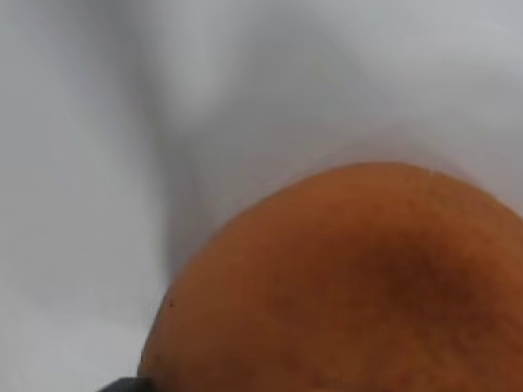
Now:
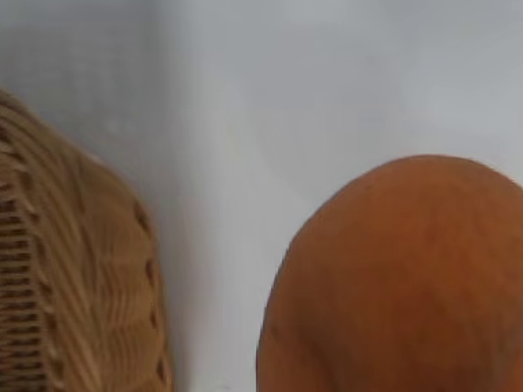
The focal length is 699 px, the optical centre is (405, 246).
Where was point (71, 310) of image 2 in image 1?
out of view
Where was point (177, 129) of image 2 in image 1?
out of view
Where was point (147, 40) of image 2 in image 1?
out of view
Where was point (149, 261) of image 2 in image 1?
out of view
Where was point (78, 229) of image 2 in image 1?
out of view
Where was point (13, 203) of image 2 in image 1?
out of view
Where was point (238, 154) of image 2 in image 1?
out of view
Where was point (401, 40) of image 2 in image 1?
out of view
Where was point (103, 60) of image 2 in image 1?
out of view
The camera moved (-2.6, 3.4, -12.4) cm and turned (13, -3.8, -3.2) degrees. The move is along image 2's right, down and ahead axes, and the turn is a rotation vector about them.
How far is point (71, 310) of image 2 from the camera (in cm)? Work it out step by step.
Same point in image 1: out of view, so can't triangulate
Depth by eye: about 20.3 cm
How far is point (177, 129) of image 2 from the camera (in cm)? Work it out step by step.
Same point in image 1: out of view, so can't triangulate
Depth by eye: about 29.4 cm
